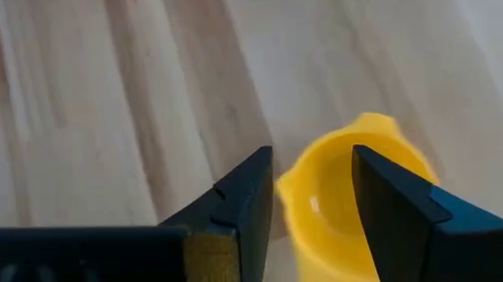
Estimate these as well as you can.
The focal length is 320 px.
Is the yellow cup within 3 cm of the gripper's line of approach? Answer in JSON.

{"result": false}

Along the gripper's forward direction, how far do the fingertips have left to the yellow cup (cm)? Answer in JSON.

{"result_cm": 6.5}

